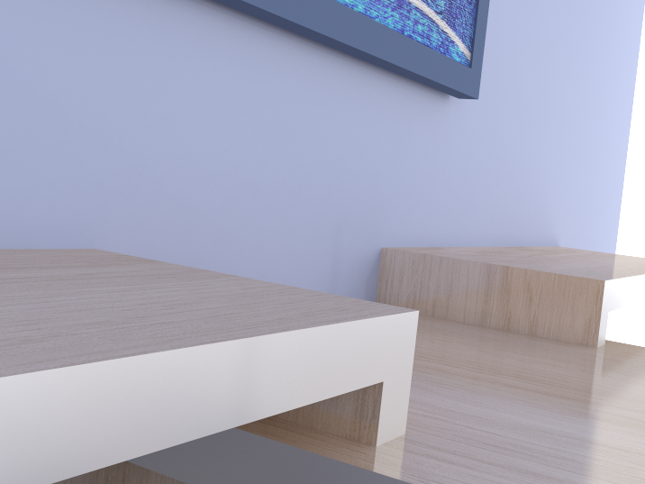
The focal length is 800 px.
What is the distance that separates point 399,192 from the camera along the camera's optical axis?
1.71 metres

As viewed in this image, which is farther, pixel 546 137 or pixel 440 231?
pixel 546 137

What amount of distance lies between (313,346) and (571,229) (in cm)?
242

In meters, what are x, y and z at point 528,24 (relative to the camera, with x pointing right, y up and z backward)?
(0.59, 0.62, -2.24)

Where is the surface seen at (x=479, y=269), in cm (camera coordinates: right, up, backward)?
(31, -5, -155)

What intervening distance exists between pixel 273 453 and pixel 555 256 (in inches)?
59.1

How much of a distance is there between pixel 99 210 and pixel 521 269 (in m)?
0.82

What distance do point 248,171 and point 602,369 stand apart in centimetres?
63

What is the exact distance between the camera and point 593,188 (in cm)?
306

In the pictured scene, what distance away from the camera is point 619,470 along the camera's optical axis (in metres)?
0.74

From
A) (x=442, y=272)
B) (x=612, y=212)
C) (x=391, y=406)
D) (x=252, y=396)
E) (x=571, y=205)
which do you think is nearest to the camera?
(x=252, y=396)

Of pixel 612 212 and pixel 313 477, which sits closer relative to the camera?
pixel 313 477

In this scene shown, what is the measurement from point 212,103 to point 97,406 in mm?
785

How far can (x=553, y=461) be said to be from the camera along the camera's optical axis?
752mm

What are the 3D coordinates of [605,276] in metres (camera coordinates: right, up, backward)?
(0.55, -0.07, -1.54)

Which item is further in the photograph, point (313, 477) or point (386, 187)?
point (386, 187)

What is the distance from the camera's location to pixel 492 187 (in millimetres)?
2159

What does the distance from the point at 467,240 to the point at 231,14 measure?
3.49ft

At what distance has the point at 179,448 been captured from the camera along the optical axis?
790 millimetres

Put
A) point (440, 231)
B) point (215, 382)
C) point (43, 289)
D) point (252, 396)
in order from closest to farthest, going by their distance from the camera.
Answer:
point (215, 382), point (252, 396), point (43, 289), point (440, 231)

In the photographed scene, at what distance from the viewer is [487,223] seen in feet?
7.10

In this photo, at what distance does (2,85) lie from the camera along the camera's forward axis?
2.91ft

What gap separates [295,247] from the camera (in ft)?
4.61
